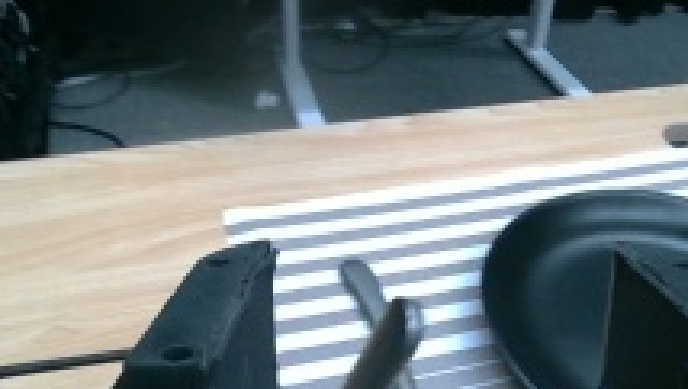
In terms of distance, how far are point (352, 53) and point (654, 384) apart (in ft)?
6.710

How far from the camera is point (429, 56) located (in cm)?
207.2

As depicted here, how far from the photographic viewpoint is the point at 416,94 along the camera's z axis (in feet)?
6.172

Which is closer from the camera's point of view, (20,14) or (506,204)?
(506,204)

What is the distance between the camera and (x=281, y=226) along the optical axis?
45.0cm

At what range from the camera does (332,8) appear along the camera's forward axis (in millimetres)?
2212

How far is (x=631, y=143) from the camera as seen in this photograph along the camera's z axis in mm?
542

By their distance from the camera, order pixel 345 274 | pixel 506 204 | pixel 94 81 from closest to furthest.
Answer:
pixel 345 274
pixel 506 204
pixel 94 81

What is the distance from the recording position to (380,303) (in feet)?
1.276

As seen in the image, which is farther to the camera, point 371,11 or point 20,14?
point 371,11

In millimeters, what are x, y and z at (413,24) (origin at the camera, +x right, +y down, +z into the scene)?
(221, -532, 2245)

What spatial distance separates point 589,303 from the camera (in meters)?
0.386

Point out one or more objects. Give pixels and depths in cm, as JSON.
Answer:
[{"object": "black plate", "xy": [593, 236], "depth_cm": 42.6}]

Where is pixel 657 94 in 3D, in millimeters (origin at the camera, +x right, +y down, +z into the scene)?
(276, -87, 609)

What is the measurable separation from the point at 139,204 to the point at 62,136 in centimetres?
134.2

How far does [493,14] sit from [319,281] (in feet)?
6.736

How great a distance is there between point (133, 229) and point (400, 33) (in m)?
1.854

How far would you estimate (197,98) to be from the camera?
72.68 inches
